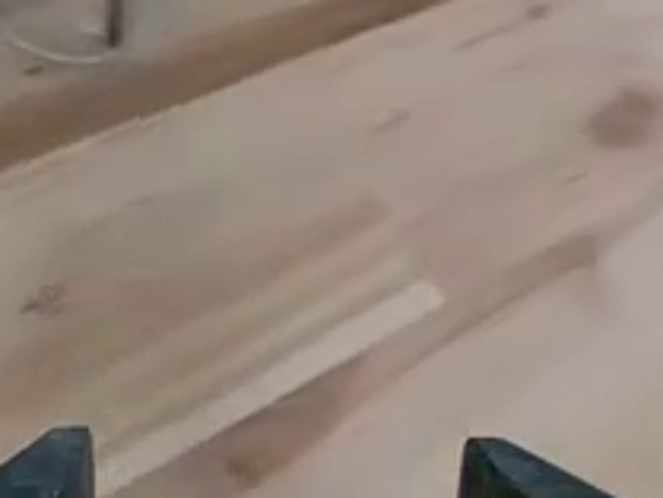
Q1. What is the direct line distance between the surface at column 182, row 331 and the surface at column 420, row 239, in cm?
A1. 8.3 centimeters

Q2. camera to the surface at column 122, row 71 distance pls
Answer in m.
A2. 0.295 meters

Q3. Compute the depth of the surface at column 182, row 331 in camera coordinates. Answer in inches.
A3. 10.4 inches

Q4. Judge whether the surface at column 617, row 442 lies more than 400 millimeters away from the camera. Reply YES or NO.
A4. NO

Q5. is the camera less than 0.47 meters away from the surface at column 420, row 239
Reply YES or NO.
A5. YES

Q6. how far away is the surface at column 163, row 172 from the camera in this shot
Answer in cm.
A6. 28.5 centimeters

